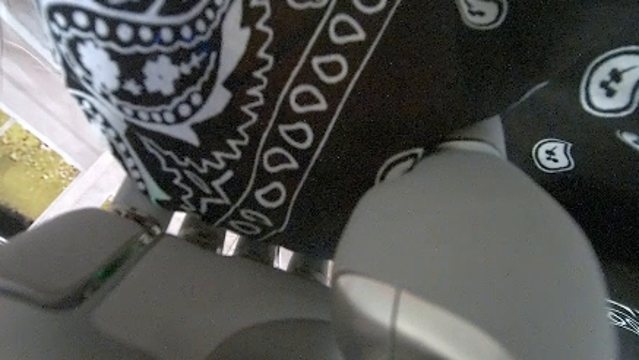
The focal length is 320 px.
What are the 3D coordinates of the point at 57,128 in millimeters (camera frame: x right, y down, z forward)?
(-286, -52, 330)

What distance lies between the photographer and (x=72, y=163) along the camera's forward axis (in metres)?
0.342

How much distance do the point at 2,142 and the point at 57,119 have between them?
53 mm

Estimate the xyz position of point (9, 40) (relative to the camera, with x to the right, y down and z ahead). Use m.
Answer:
(-0.310, -0.129, 0.298)

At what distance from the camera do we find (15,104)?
304 mm

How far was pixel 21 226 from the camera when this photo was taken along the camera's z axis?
314 millimetres

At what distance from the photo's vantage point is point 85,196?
1.159ft

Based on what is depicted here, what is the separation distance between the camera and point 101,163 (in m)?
0.360

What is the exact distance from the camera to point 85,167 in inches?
13.81

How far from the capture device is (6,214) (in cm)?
30.6

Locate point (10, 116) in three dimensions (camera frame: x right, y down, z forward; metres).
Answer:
(-0.314, -0.060, 0.303)

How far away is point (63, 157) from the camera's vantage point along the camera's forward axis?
13.23 inches

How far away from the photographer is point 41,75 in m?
0.316
